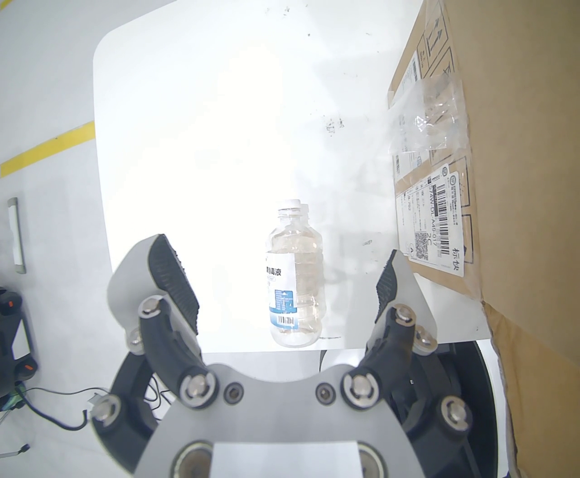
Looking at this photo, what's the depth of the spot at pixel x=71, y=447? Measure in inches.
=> 47 in, roughly.
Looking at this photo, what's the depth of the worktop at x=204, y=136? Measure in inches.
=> 13 in, roughly.
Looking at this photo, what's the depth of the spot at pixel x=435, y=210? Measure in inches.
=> 7 in, roughly.
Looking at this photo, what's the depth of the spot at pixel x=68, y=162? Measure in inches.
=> 49 in, roughly.
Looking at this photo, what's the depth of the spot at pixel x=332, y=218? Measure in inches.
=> 12 in, roughly.
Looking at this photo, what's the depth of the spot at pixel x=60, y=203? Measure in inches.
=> 51 in, roughly.
